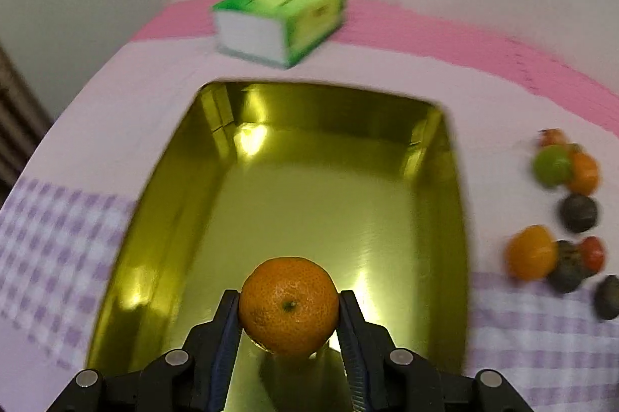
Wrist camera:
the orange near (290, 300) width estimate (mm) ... 35
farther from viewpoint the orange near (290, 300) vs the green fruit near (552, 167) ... green fruit
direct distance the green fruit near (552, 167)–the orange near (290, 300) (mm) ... 242
